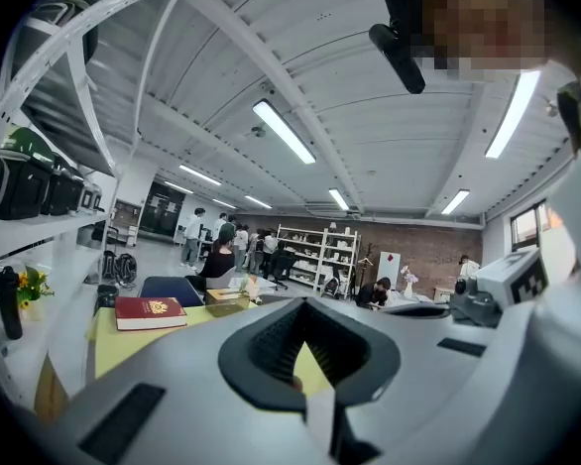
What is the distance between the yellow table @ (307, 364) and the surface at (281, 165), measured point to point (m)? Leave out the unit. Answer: 3.44
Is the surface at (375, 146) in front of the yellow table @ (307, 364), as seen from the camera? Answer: no
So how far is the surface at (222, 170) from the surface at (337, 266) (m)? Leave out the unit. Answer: 4.57
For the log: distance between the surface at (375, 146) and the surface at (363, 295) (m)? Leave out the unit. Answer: 2.80
